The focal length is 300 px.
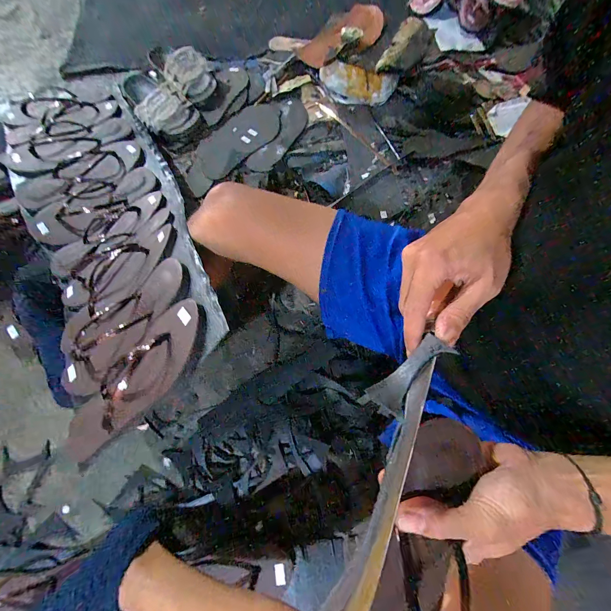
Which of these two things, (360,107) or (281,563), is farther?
(360,107)

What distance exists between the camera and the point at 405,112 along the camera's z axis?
78.8 centimetres

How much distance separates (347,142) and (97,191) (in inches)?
21.57

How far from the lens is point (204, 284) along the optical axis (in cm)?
36.4

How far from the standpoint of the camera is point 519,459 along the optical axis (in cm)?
23.6

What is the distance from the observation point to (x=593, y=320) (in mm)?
269

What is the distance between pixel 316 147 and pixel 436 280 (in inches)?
23.00

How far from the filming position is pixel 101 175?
0.59m

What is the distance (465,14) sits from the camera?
2.759ft

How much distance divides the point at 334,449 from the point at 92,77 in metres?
1.00

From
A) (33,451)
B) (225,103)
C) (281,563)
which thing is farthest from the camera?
(225,103)

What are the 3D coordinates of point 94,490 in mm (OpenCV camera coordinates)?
(-341, 299, 482)

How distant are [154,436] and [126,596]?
20.2cm

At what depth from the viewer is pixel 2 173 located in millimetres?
577

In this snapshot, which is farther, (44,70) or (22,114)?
(44,70)

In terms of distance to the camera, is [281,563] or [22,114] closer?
[281,563]

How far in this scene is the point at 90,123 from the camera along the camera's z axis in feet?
2.10

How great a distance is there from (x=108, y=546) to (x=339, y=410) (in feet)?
1.32

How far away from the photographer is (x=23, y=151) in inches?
23.37

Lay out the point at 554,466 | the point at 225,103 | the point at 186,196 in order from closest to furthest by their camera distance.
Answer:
the point at 554,466 < the point at 186,196 < the point at 225,103

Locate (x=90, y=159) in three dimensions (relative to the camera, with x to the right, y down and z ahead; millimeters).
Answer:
(-431, -294, 598)

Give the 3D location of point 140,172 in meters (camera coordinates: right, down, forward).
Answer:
(-0.332, -0.268, 0.600)

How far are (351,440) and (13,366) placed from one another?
23.40 inches
